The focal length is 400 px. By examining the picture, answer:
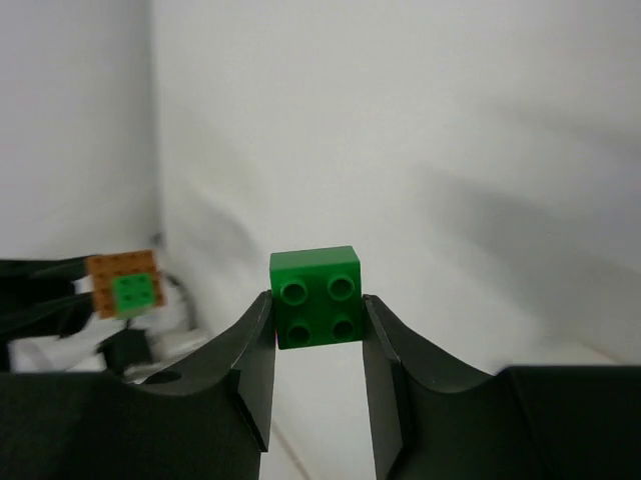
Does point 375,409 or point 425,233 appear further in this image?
point 425,233

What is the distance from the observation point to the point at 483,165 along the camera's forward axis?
0.755ft

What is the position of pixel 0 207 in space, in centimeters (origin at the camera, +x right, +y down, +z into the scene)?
(-63.5, -7.3, 75.5)

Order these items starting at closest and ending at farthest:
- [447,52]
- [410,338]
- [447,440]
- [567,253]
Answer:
[447,440] < [410,338] < [567,253] < [447,52]

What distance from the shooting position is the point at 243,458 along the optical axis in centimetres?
8.2

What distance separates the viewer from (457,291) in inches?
10.26

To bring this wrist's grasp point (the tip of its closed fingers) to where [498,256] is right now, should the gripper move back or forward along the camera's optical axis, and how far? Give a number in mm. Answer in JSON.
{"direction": "forward", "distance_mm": 83}

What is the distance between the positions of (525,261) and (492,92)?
0.315 feet

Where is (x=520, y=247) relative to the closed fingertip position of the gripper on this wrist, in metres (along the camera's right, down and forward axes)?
(0.111, -0.020, 0.071)

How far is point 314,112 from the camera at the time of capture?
0.35 metres

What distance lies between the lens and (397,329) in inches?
4.06

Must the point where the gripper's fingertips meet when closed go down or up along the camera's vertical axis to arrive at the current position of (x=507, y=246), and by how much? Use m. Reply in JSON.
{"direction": "up", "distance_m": 0.021}

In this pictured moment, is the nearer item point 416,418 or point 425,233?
point 416,418

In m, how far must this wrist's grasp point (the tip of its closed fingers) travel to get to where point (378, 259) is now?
0.17

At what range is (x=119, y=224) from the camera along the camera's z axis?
906 mm

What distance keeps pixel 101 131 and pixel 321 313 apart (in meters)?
0.84

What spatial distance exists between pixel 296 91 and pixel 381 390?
32.8cm

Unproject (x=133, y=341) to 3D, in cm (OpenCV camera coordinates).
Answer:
(-29.3, 14.6, 59.1)

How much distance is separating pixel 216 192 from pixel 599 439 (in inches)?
23.01

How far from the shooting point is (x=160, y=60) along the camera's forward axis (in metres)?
0.69

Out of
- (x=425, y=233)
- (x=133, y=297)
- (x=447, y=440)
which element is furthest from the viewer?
(x=133, y=297)

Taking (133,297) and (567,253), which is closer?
(567,253)

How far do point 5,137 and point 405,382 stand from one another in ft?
2.96

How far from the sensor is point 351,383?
0.38 metres

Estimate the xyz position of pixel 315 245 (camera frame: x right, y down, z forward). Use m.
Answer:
(-0.012, 0.001, 0.389)

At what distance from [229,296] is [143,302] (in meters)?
0.23

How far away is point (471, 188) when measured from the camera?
9.41 inches
